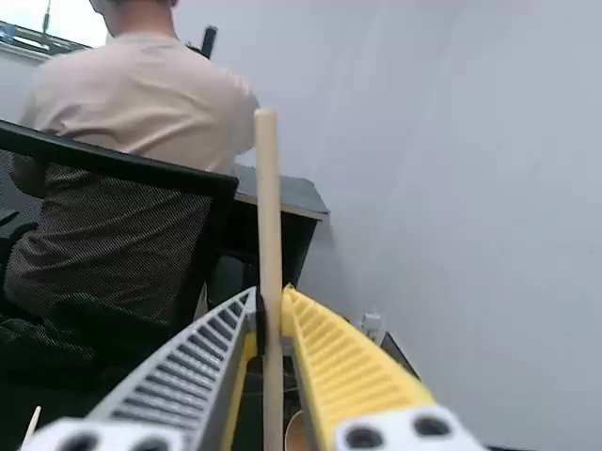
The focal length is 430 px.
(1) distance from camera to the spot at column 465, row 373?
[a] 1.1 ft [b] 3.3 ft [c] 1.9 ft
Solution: [b]
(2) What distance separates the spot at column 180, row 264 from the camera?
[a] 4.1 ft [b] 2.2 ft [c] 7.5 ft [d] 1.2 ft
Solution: [b]
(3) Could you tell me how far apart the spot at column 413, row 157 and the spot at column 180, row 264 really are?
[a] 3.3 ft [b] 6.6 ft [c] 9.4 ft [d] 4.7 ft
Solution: [a]
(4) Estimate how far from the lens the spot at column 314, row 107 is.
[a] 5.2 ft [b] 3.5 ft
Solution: [a]
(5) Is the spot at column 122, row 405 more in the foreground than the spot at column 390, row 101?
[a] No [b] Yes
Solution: [b]
